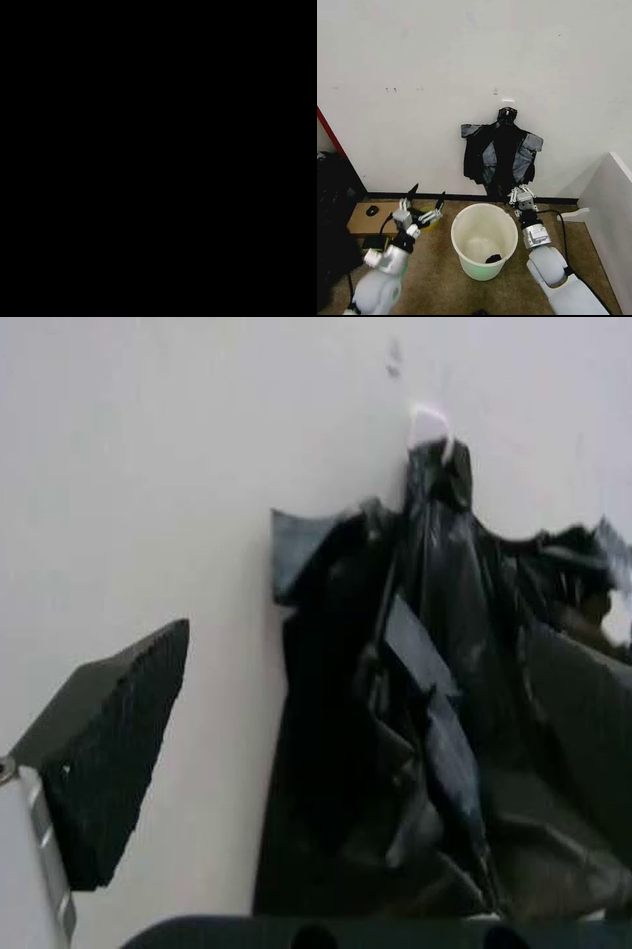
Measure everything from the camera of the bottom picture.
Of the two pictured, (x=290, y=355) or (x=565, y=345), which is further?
(x=565, y=345)

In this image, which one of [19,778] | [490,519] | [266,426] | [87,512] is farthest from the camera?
[490,519]

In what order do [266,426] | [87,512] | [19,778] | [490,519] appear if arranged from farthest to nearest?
[490,519]
[266,426]
[87,512]
[19,778]

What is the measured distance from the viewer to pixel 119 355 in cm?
32.9

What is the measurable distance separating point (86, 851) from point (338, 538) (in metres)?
0.312

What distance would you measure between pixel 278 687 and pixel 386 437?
223 millimetres

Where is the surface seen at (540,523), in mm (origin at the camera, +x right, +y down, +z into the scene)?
(296, -108, 557)

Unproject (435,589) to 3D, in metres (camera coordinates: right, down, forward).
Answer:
(0.116, -0.032, 0.412)

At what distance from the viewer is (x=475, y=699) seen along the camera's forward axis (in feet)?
1.410

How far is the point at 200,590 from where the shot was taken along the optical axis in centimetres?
37.3

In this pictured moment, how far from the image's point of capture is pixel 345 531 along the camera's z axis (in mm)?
372

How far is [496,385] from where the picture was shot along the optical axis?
0.504m

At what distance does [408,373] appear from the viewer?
44.9 cm

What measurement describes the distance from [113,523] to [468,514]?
1.074ft

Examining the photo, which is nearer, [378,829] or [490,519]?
[378,829]

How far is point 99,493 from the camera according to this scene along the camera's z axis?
0.332 metres

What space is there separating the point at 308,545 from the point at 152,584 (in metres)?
0.134

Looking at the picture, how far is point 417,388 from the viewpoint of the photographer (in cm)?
45.6

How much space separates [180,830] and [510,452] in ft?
1.615

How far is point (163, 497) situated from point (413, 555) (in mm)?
228

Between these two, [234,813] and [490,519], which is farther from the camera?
[490,519]

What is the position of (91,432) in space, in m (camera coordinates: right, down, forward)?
(-0.171, -0.115, 0.326)

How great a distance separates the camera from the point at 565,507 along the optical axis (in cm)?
57.9
